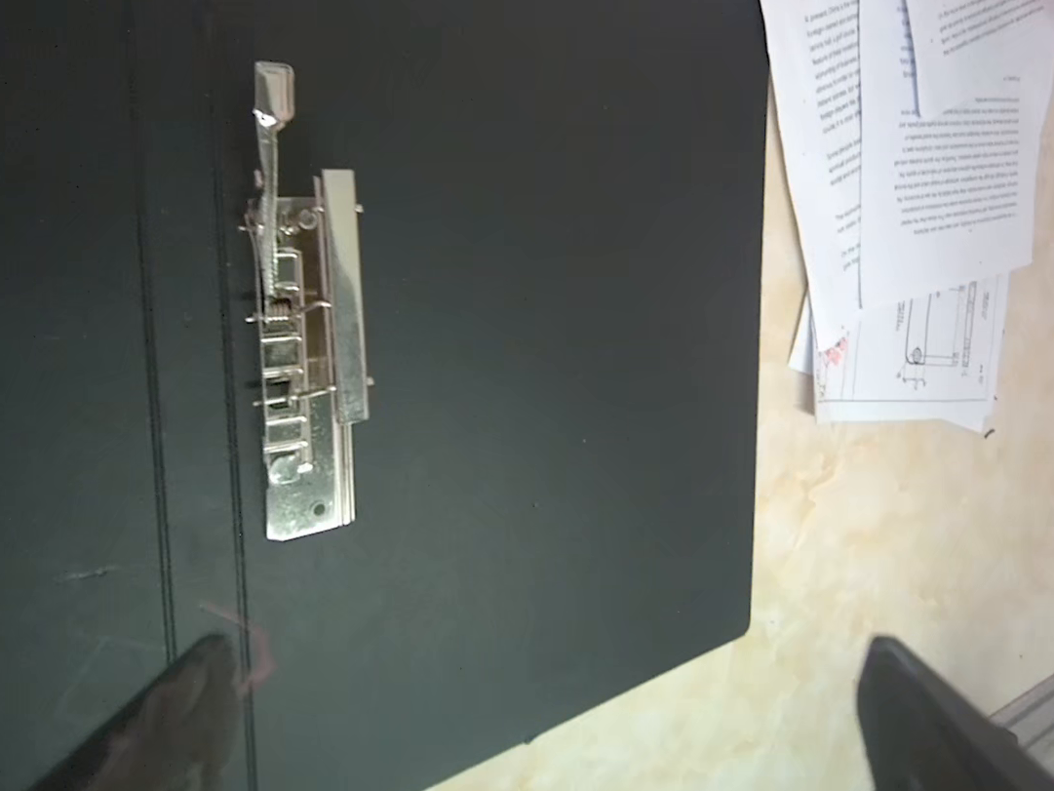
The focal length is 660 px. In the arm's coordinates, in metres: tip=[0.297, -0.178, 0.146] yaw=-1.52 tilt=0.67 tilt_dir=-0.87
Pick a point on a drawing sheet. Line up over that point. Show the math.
Drawing sheet: pixel (918, 365)
Where the gripper would land: (312, 442)
Offset right in the image ≈ 0.359 m
Offset up in the image ≈ -0.010 m, ignoring height (the point only appears above the landing spot because of the viewpoint)
Image right, in the arm's axes = (cos(yaw), sin(yaw)) = (cos(-1.52), sin(-1.52)) = (0.051, -0.999)
Image up, in the arm's axes = (-sin(yaw), cos(yaw)) = (0.999, 0.051)
Move = offset right × image right + offset up × image up = 0.359 × (0.051, -0.999) + (-0.010) × (0.999, 0.051) = (0.008, -0.359) m
Goal = tip + move = (0.297, -0.178) + (0.008, -0.359) = (0.305, -0.537) m
Length of the move = √(0.008² + (-0.359)²) = 0.359 m
Lined up before moving (within 0.02 m)? 0.359 ≥ 0.02, so no
